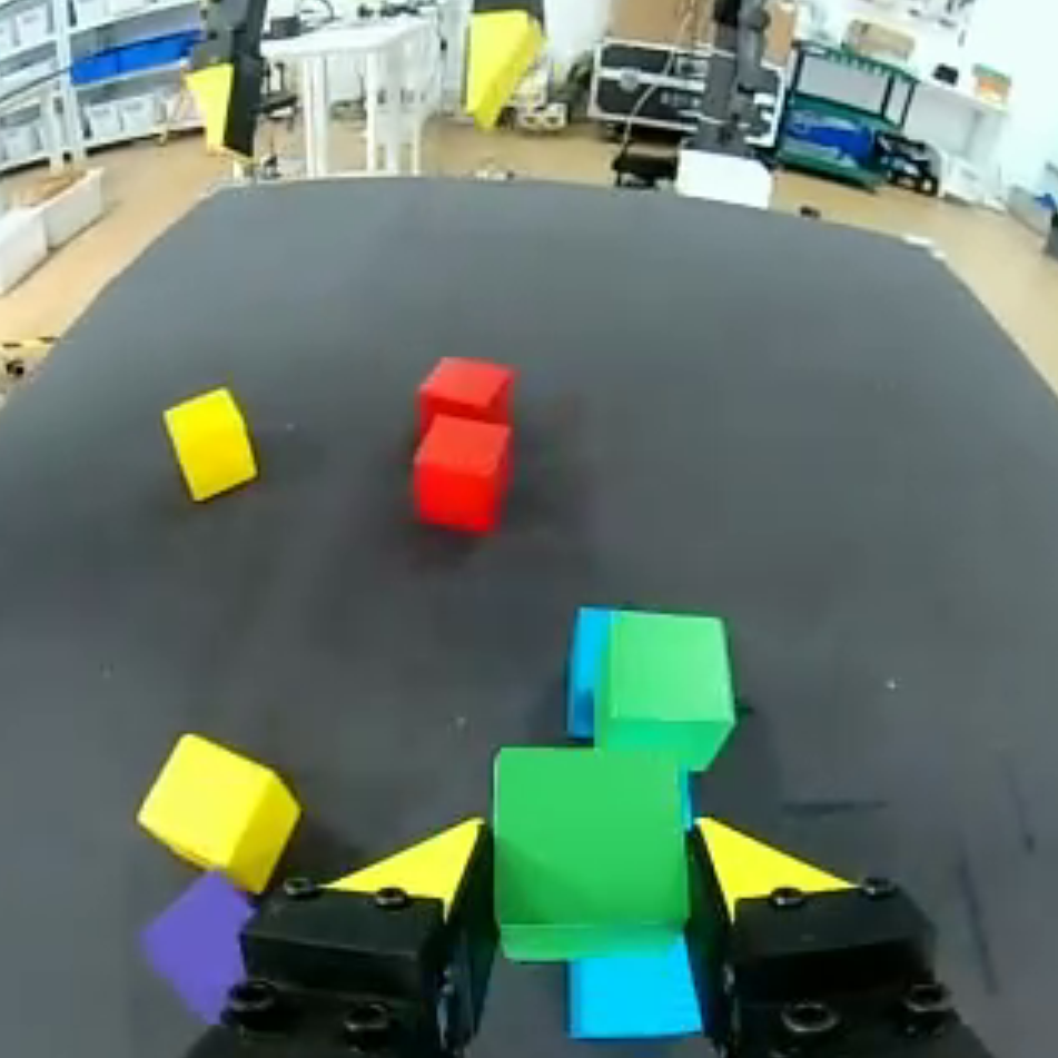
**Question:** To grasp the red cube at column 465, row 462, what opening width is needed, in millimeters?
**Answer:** 35 millimeters

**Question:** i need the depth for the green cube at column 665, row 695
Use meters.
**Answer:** 0.162 meters

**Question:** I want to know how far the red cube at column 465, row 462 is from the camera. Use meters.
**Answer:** 0.250 meters

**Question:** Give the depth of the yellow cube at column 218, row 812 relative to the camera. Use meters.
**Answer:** 0.153 meters

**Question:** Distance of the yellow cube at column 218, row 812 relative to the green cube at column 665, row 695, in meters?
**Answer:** 0.118 meters

